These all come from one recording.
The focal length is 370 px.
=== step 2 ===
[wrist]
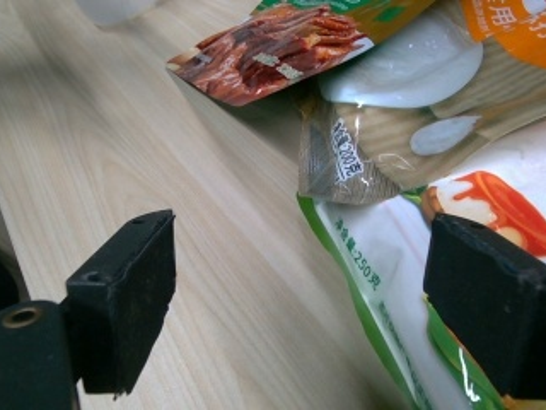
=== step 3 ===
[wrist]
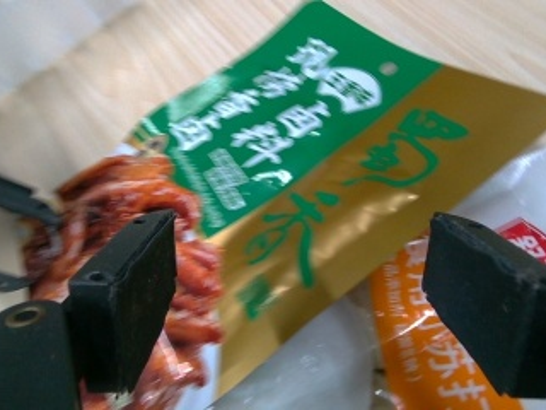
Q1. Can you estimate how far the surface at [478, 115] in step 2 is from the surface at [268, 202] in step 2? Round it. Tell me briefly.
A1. approx 10 cm

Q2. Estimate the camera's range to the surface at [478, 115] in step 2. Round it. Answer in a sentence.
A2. I'd estimate 15 cm.

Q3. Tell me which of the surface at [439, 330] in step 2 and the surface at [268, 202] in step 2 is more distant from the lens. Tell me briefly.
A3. Looks like the surface at [268, 202] in step 2.

